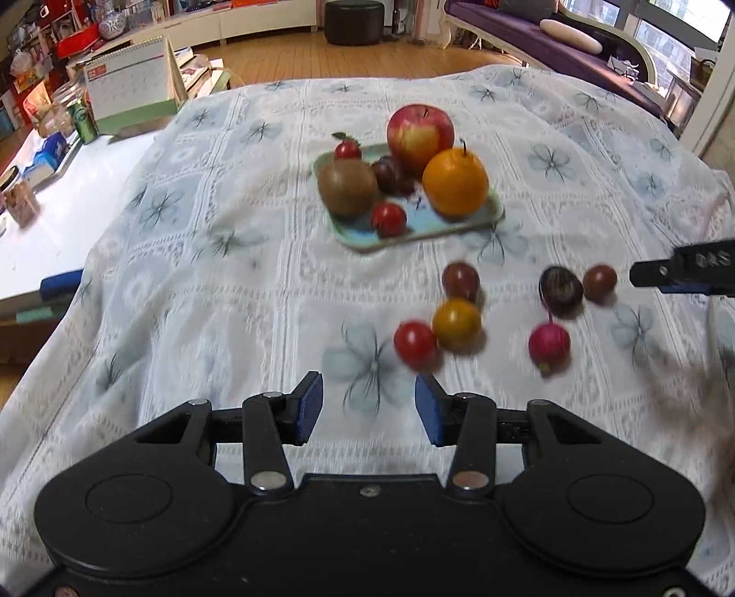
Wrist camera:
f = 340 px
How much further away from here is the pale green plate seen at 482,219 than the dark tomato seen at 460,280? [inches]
around 2.7 inches
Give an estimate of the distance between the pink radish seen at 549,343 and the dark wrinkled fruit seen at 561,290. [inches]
around 2.4 inches
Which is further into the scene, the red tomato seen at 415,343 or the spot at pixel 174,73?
the spot at pixel 174,73
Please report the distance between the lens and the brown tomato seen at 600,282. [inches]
around 10.7 inches
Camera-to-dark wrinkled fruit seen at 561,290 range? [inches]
around 10.7 inches
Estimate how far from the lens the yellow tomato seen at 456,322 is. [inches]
around 9.9 inches
